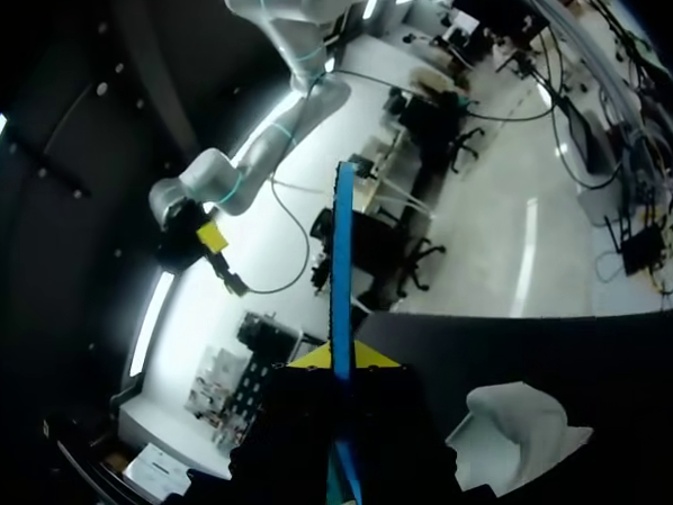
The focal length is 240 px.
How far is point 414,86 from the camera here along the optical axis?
100.44 inches

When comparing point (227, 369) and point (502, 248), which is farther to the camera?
point (227, 369)

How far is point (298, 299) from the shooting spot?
285.1cm

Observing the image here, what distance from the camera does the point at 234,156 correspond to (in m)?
2.64

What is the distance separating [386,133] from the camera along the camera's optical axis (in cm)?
350.2

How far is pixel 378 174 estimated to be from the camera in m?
2.95

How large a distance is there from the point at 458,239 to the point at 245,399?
109.06 inches

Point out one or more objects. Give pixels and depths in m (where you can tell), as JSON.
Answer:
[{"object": "insole", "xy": [341, 268], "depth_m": 0.090}, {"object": "shoe", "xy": [523, 435]}]

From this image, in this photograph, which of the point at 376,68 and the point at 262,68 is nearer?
the point at 262,68

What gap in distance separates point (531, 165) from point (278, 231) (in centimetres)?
278.5

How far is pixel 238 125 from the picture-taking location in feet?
9.19

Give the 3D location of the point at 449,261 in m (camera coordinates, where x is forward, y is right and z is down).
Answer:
(1.792, 0.924, 0.074)

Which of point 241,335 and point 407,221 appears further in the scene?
point 407,221

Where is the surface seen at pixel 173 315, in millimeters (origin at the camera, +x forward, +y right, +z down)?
(2623, -2235, 857)

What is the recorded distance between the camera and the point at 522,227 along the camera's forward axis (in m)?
1.11

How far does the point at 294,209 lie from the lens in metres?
3.05

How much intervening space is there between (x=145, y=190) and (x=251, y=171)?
274.0cm

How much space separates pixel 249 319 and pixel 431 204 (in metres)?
2.52
